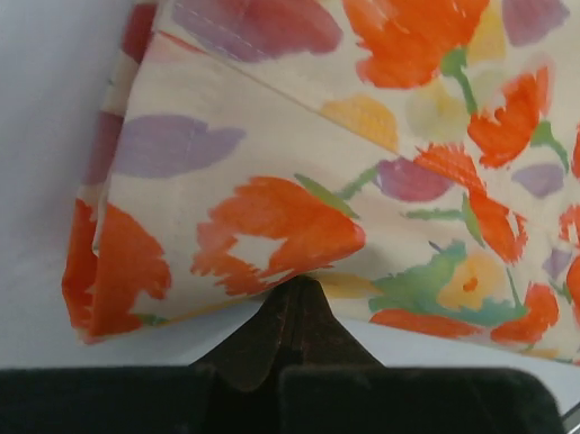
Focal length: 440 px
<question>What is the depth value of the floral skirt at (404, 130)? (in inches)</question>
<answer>about 5.2 in</answer>
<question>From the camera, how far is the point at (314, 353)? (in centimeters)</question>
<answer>about 8.2 cm</answer>
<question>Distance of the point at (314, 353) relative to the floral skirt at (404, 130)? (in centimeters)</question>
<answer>about 7.8 cm</answer>
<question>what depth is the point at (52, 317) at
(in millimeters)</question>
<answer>about 120 mm</answer>
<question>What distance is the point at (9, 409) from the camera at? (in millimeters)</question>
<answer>about 33 mm</answer>
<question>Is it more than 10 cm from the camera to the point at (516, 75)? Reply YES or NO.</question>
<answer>YES</answer>
